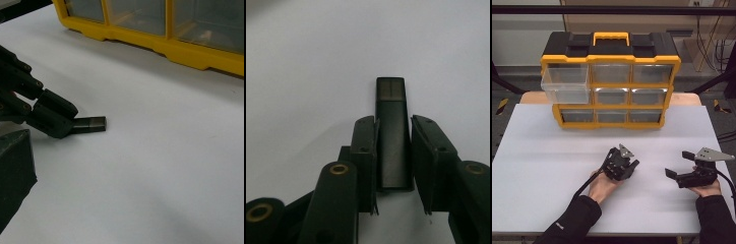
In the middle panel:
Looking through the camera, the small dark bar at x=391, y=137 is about 9.5 centimeters away.
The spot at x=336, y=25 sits 14.7 centimeters from the camera.
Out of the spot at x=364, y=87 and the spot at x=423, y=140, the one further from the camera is the spot at x=364, y=87.
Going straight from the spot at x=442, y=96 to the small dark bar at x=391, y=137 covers 5.0 centimeters.
